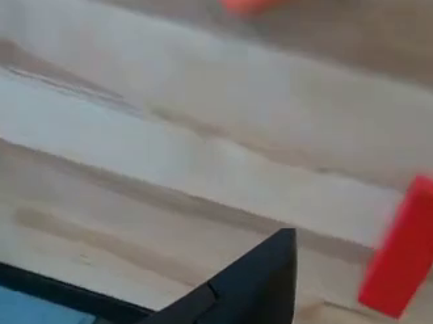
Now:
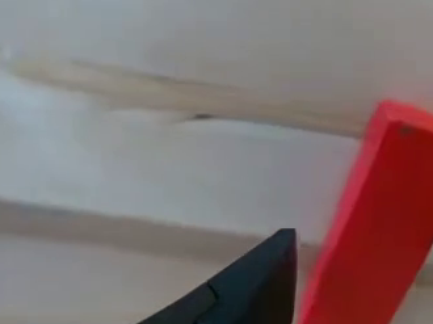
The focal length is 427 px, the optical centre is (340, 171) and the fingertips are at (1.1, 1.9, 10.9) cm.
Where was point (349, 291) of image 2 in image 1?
[388, 276]
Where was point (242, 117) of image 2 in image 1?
[343, 174]
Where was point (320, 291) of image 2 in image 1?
[373, 276]
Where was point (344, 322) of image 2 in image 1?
[383, 294]
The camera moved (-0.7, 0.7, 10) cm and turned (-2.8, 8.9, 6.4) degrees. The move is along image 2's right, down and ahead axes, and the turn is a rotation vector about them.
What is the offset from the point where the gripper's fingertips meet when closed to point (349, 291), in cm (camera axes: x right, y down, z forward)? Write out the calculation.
In image 1: (388, 276)
Lens distortion: small
Without the rotation = (388, 276) rotated by (2.8, -8.9, -6.4) degrees = (331, 251)
Shift in y = 251 − 291 = -40 px
Pixels from centre = 251 − 171 = 80 px
Depth = (focal length × move down − pixels from centre × move ahead) ÷ shift = (427 × 0.7 − 80 × 10) ÷ (-40) = (298.9 − 800) ÷ (-40) = -501.1 ÷ (-40) = 12.5 cm
Right of the camera = (x − centre x) × depth ÷ focal length = (349 − 340) × 12.5 ÷ 427 = 0.3 cm
Down from the camera = (y − centre y) × depth ÷ focal length = (291 − 171) × 12.5 ÷ 427 = 3.5 cm
Offset = (right, down, depth) − fingertips = (0.3, 3.5, 12.5) − (1.1, 1.9, 10.9) = (-0.8, 1.6, 1.6) cm
If I closed now, would that point be between the fingertips? no
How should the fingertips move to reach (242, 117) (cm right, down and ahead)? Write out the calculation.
In image 1: (343, 174)
Lens distortion: small
Without the rotation = (343, 174) rotated by (2.8, -8.9, -6.4) degrees = (275, 156)
Shift in y = 156 − 117 = 39 px
Pixels from centre = 156 − 171 = -15 px
Depth = (focal length × move down − pixels from centre × move ahead) ÷ shift = (427 × 0.7 − (-15) × 10) ÷ 39 = (298.9 − (-150)) ÷ 39 = 448.9 ÷ 39 = 11.5 cm
Right of the camera = (x − centre x) × depth ÷ focal length = (242 − 340) × 11.5 ÷ 427 = -2.6 cm
Down from the camera = (y − centre y) × depth ÷ focal length = (117 − 171) × 11.5 ÷ 427 = -1.5 cm
Offset = (right, down, depth) − fingertips = (-2.6, -1.5, 11.5) − (1.1, 1.9, 10.9) = (-3.7, -3.4, 0.6) cm
If I closed now, would that point be between the fingertips? no
